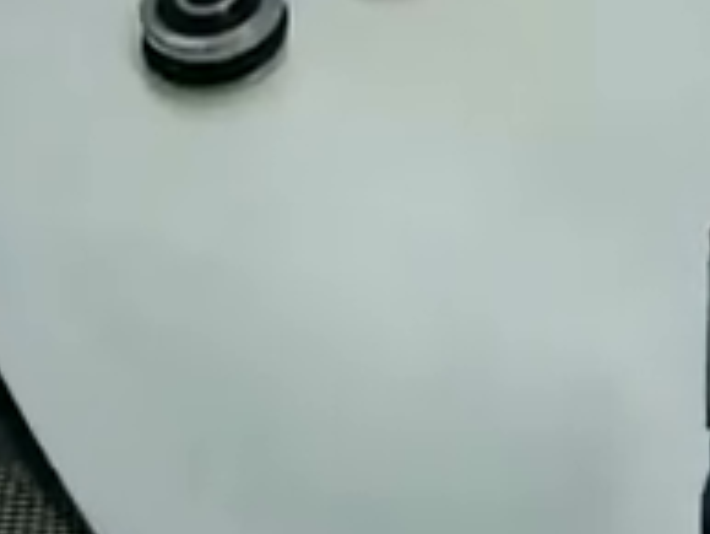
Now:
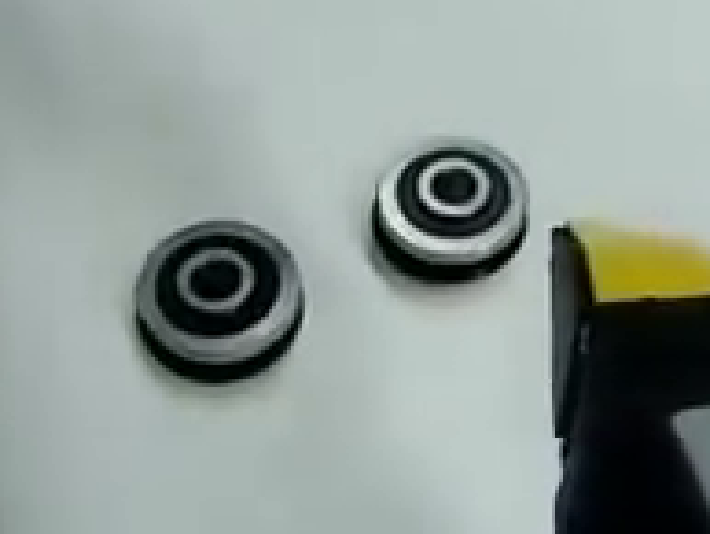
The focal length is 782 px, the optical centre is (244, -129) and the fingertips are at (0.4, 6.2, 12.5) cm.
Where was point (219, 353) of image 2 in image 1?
[221, 48]
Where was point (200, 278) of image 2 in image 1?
out of view
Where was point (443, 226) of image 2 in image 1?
out of view
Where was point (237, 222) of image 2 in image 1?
out of view
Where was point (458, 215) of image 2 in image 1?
out of view
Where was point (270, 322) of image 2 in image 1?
[260, 17]
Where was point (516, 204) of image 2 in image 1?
out of view
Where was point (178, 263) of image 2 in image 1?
out of view
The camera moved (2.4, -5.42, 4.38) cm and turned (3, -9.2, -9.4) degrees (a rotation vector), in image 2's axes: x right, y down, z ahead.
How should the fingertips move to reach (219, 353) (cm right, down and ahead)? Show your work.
In image 1: (221, 48)
Lens distortion: too large to triangulate
Depth by eye: about 15.7 cm
Right of the camera: about -0.6 cm
Down from the camera: about 11.2 cm
Offset = (right, down, depth) - fingertips = (-0.6, 11.2, 15.7) - (0.4, 6.2, 12.5) = (-1.0, 5.0, 3.2) cm
Between the fingers? no
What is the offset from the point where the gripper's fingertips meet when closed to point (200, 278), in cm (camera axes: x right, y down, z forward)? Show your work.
In image 1: out of view, so can't triangulate
Depth by eye: about 17.5 cm
Right of the camera: about -1.1 cm
Down from the camera: about 10.1 cm
Offset = (right, down, depth) - fingertips = (-1.1, 10.1, 17.5) - (0.4, 6.2, 12.5) = (-1.5, 3.9, 5.0) cm
Between the fingers? no
